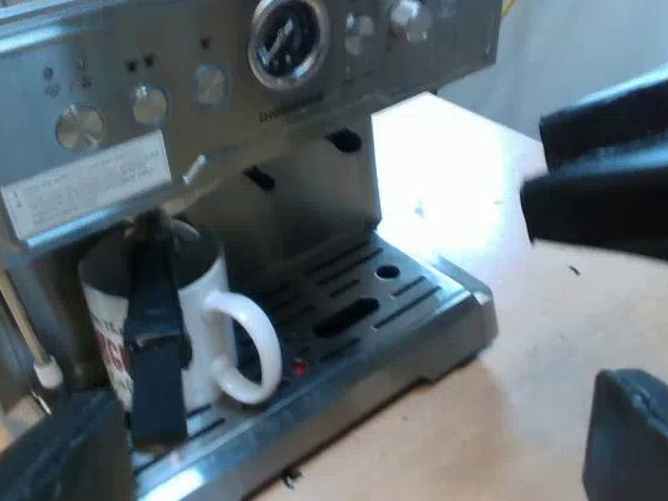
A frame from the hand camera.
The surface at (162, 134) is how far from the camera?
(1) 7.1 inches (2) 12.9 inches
2

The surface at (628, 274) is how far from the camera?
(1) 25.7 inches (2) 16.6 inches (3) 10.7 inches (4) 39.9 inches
1

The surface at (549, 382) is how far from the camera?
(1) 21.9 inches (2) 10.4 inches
1

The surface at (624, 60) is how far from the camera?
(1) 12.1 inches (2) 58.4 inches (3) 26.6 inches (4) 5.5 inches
2

